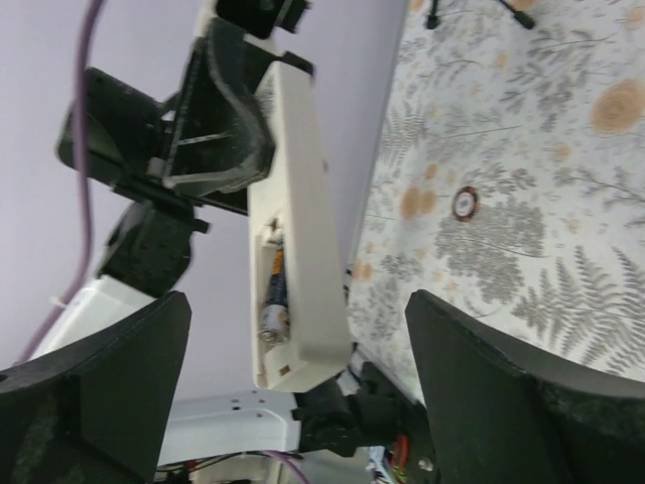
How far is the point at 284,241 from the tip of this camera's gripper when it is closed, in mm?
24

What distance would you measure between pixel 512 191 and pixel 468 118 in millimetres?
119

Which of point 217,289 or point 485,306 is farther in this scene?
point 217,289

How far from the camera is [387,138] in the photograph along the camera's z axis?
0.680m

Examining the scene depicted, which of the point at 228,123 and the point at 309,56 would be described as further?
the point at 309,56

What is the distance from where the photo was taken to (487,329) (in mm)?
106

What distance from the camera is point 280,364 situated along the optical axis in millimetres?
139

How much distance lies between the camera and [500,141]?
458 mm

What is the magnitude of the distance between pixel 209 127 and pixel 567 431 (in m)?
0.217

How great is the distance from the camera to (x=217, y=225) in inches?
29.01

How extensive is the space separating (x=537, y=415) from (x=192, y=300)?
73.1cm

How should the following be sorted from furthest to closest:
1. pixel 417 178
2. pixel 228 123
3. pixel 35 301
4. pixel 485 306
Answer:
pixel 35 301, pixel 417 178, pixel 485 306, pixel 228 123

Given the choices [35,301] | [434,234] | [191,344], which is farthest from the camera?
[191,344]

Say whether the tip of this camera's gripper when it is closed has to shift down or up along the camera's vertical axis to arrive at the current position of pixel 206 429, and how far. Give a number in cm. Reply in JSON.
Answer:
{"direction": "down", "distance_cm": 17.5}

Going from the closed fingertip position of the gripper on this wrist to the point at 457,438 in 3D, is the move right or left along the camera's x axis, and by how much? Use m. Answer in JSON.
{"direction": "right", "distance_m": 0.040}

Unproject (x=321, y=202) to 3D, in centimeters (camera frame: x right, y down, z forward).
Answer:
(0.0, -1.5, 16.3)

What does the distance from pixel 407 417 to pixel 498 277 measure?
0.696 ft

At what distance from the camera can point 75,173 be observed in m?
0.639

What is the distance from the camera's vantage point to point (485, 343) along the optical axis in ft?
0.315

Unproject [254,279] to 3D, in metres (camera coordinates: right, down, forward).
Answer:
(-0.026, 0.015, 0.167)

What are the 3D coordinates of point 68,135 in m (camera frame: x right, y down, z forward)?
(-0.175, -0.073, 0.290)

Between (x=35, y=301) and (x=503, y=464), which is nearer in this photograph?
(x=503, y=464)

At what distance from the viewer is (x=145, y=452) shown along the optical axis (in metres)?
0.104

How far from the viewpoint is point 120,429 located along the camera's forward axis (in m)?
0.090

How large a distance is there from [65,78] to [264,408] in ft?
1.763

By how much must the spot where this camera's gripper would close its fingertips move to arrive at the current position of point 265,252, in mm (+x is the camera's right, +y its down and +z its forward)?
(-14, -16, 23)

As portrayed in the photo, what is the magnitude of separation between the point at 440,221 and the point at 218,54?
36.9 centimetres
